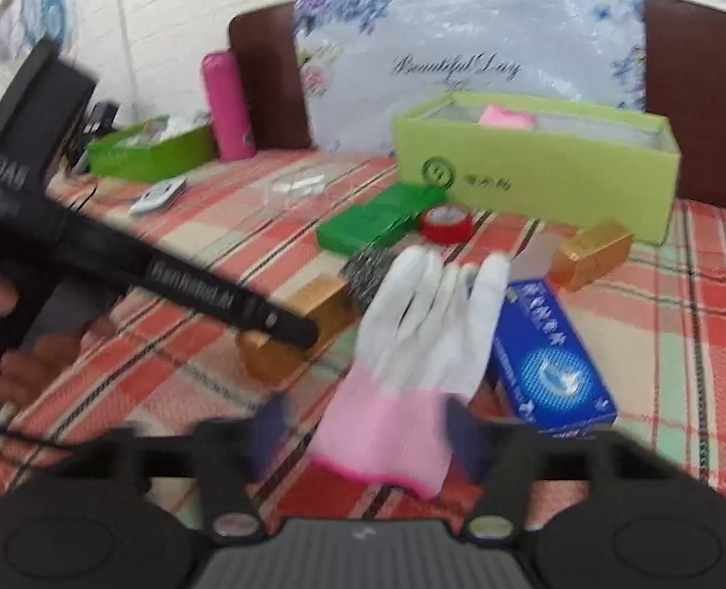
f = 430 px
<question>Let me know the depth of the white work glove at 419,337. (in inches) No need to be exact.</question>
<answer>Its depth is about 9in.</answer>
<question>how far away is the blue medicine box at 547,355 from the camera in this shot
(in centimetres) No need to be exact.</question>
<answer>Approximately 22cm.</answer>
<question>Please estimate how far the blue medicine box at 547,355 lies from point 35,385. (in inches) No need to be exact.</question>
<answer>That's roughly 10in.</answer>
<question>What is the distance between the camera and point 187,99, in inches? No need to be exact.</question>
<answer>31in from the camera.</answer>
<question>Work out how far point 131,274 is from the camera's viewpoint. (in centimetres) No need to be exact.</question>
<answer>Point 131,274 sits about 14cm away.</answer>
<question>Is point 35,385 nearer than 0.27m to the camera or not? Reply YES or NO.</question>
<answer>YES</answer>
